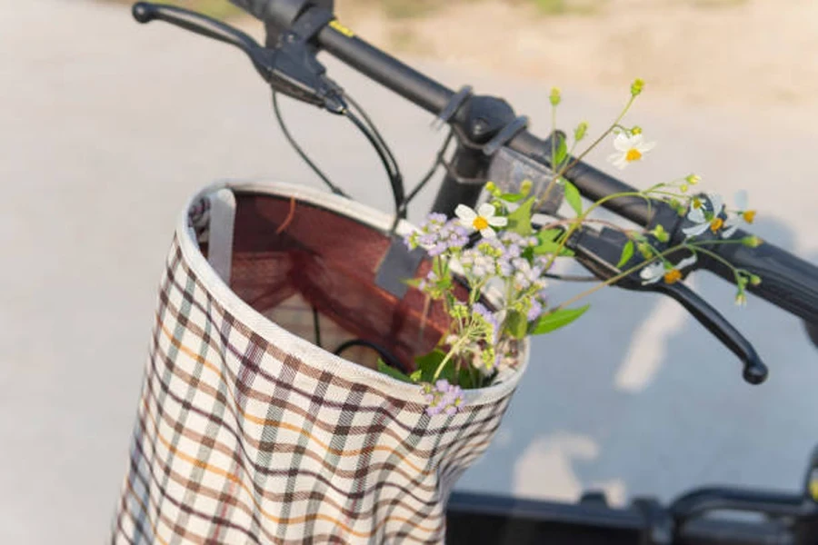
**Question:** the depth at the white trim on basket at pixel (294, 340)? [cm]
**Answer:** About 81.3 cm.

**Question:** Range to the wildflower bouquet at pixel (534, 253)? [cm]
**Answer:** About 89.4 cm.

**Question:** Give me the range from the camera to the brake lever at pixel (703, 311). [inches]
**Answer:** About 36.9 in.

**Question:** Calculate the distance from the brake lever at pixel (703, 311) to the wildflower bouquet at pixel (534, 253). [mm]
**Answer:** About 126 mm.

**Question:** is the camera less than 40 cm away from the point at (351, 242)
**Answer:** No.

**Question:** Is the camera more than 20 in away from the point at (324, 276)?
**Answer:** Yes.

